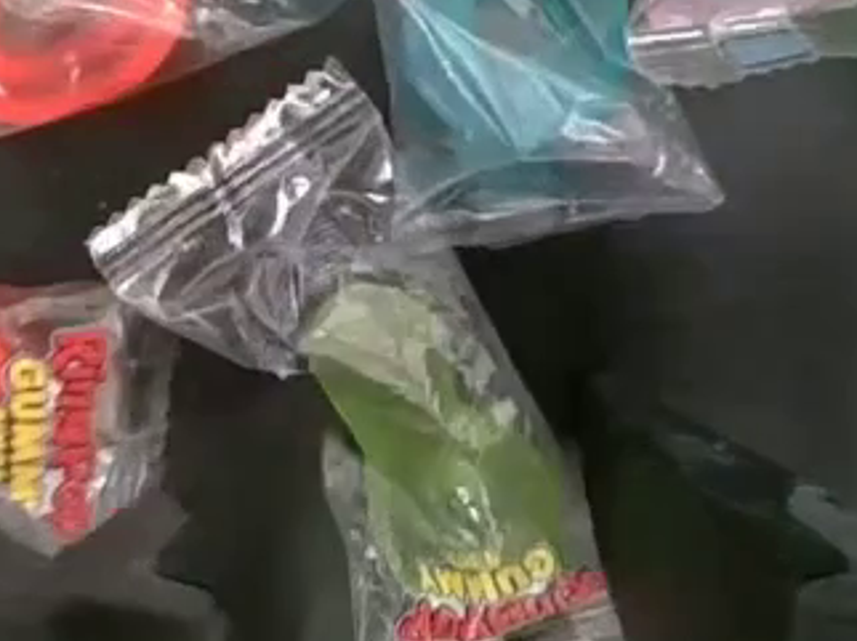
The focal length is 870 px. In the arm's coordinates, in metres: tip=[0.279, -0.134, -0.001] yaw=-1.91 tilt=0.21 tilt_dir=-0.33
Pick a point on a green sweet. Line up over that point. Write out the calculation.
Green sweet: pixel (437, 482)
Where the gripper would land: (450, 414)
Error right in the picture ≈ -0.002 m
Error up in the picture ≈ -0.002 m
Picture right, in the arm's axes = (cos(yaw), sin(yaw)) = (cos(-1.91), sin(-1.91)) = (-0.333, -0.943)
Picture up, in the arm's axes = (-sin(yaw), cos(yaw)) = (0.943, -0.333)
Move = error right · picture right + error up · picture up = -0.002 · (-0.333, -0.943) + (-0.002) · (0.943, -0.333) = (-0.001, 0.003) m
New position = tip + move = (0.279, -0.134) + (-0.001, 0.003) = (0.278, -0.131) m
Distance to move = √((-0.001)² + 0.003²) = 0.003 m
Lined up already (within 0.02 m)? 0.003 < 0.02, so yes
